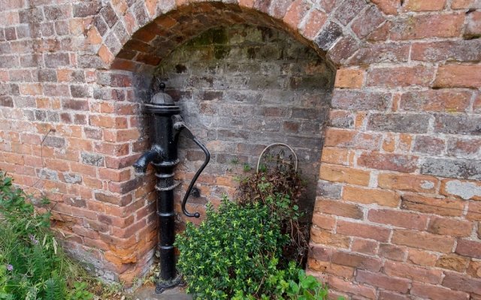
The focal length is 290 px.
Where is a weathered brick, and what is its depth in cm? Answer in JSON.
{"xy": [428, 26], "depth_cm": 98.0}
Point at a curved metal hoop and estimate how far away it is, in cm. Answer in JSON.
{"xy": [277, 144], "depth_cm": 150.6}
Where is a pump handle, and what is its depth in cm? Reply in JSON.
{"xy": [198, 171], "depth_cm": 158.9}
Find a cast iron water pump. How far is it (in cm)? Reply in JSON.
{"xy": [165, 176], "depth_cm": 162.0}
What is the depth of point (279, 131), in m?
1.518
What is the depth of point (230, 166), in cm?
164.9
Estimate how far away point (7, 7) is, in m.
1.531
